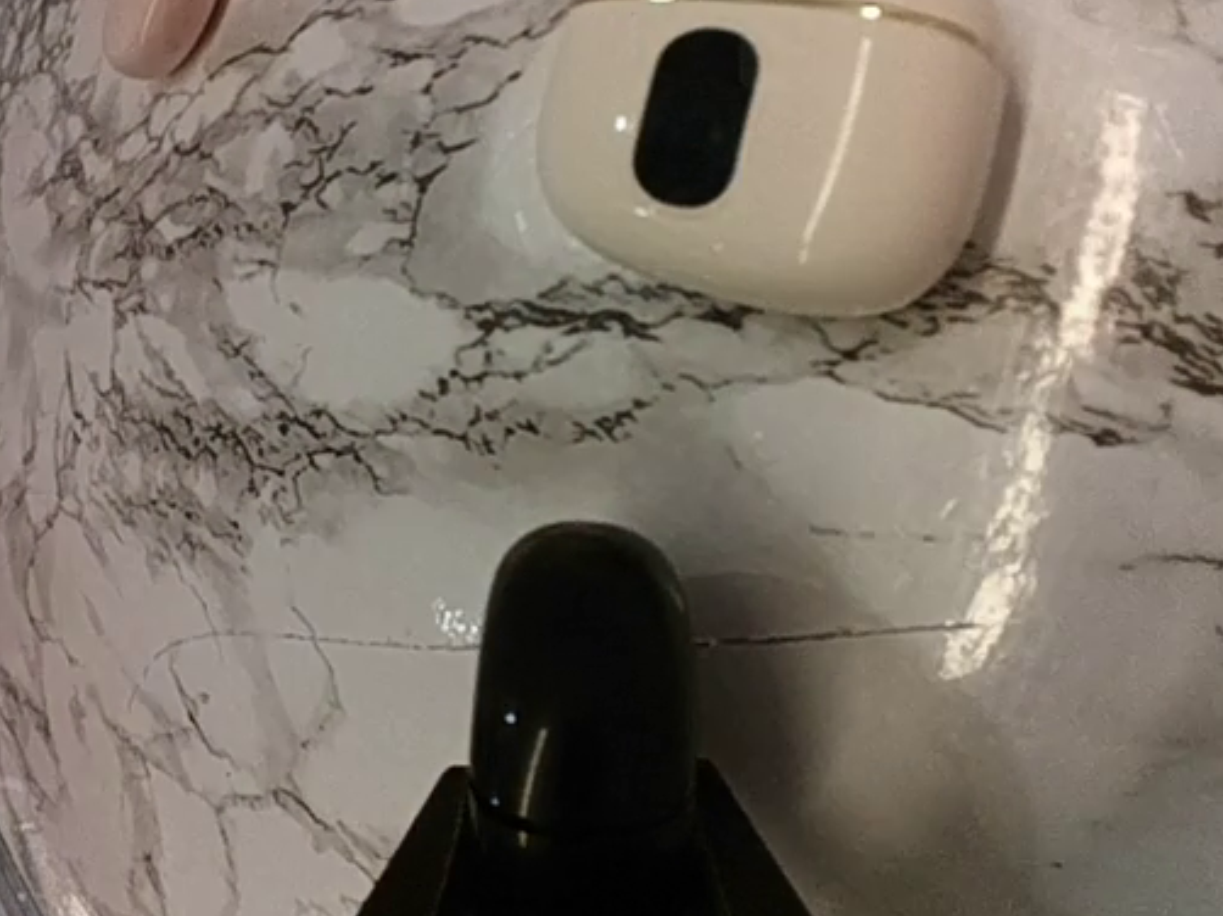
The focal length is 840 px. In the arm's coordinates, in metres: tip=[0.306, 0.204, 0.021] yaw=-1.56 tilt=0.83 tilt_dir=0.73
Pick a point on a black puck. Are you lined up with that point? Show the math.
Black puck: at (583, 736)
Where the gripper would land if it went straight down: (638, 770)
Offset right in the picture ≈ 0.016 m (measured parallel to the ground, though from here the point appears left of the landing spot)
Offset up in the picture ≈ 0.016 m
Picture right, in the arm's axes = (cos(yaw), sin(yaw)) = (cos(-1.56), sin(-1.56)) = (0.011, -1.000)
Picture up, in the arm's axes = (-sin(yaw), cos(yaw)) = (1.000, 0.011)
Move = offset right × picture right + offset up × picture up = 0.016 × (0.011, -1.000) + 0.016 × (1.000, 0.011) = (0.016, -0.016) m
New position = tip + move = (0.306, 0.204) + (0.016, -0.016) = (0.322, 0.188) m
Distance to move = √(0.016² + (-0.016)²) = 0.023 m
Lined up (within 0.02 m)? 0.023 ≥ 0.02, so no
